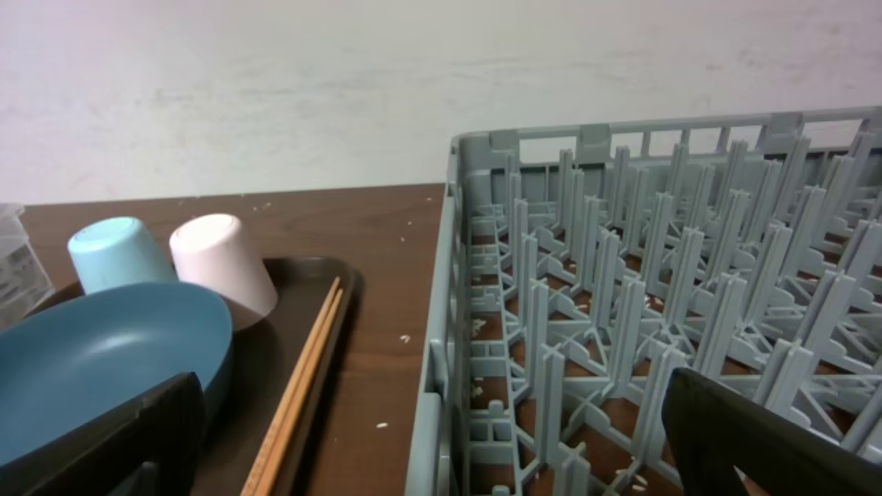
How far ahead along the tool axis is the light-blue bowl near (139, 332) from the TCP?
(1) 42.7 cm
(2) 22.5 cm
(2) 22.5 cm
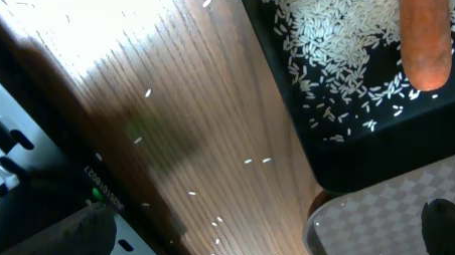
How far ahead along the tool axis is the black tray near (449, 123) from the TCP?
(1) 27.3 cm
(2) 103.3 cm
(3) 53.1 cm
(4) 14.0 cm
(4) 14.0 cm
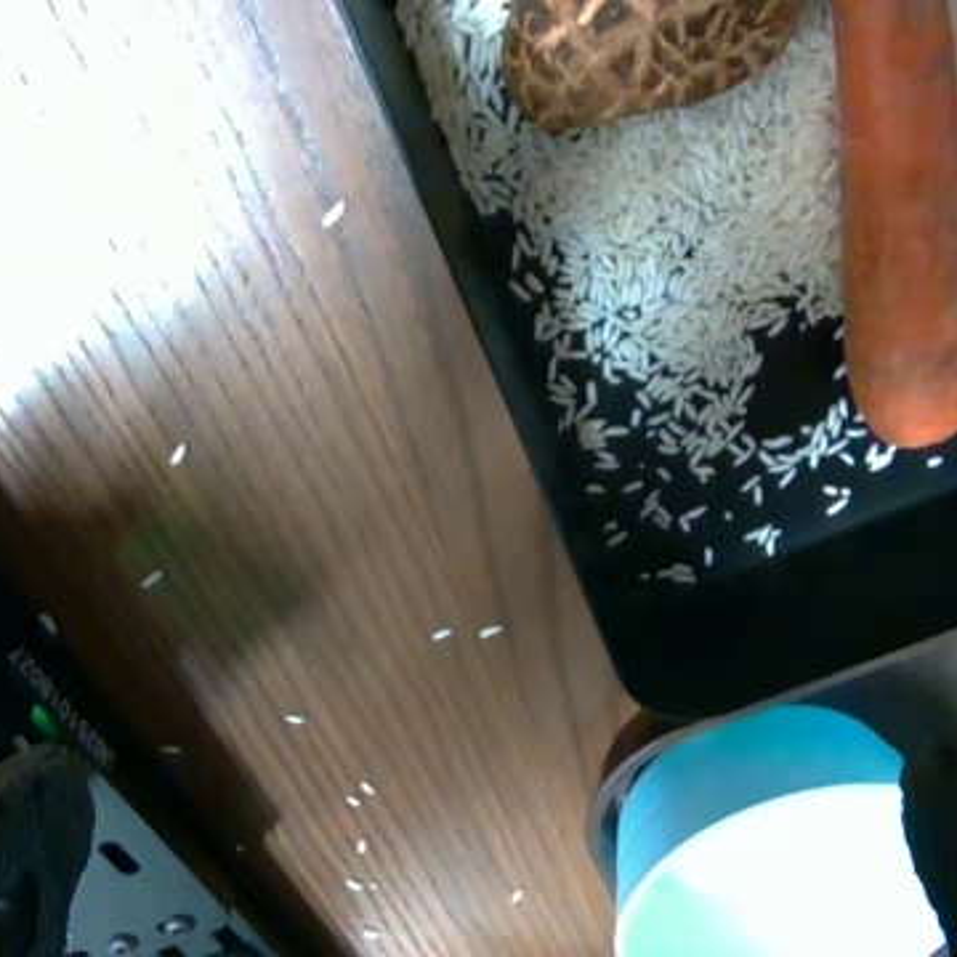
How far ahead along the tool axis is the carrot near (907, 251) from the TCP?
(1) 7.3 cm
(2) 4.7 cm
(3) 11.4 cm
(3) 11.4 cm
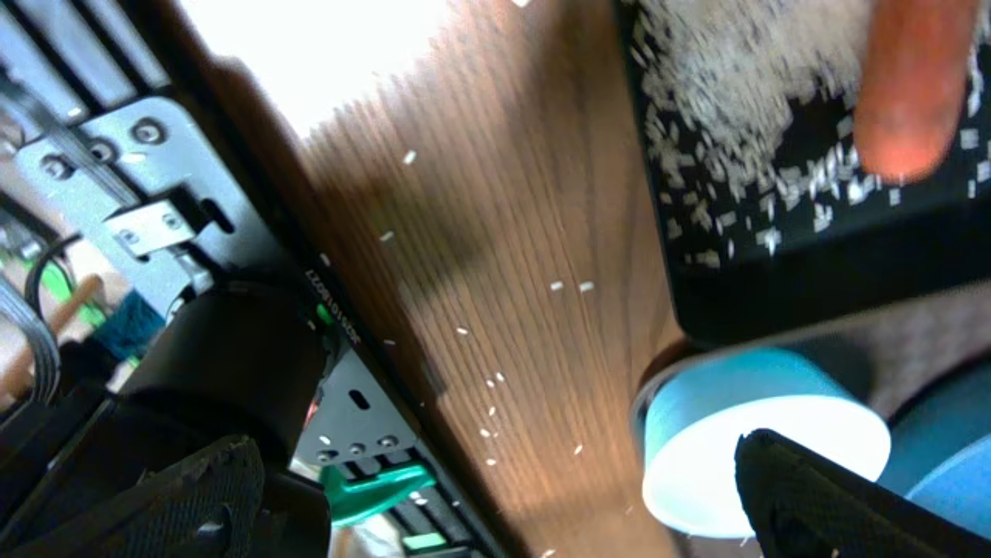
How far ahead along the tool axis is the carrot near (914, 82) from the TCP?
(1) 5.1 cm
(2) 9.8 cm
(2) 9.8 cm
